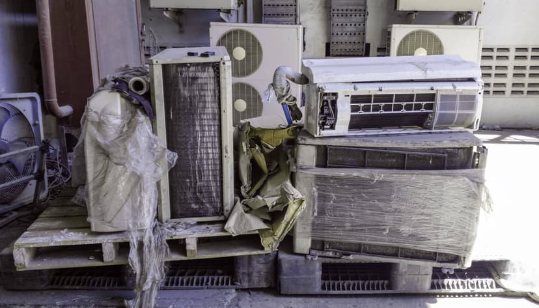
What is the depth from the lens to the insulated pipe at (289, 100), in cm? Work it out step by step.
Edges: (292, 68), (292, 120)
Actual size across the line of sight ≈ 30.2 cm
Size in pixels = 120 − 68 = 52 px
Focal length ≈ 420 px
Distance = focal length × actual size / size in pixels = 420 × 30.2 / 52 = 243.9 cm
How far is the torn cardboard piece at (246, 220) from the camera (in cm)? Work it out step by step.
Edges: (237, 201), (268, 228)
Actual size across the line of sight ≈ 22.0 cm
Size in pixels = √((268 − 237)² + (228 − 201)²) = 41 px
Distance = focal length × actual size / size in pixels = 420 × 22.0 / 41 = 225.4 cm
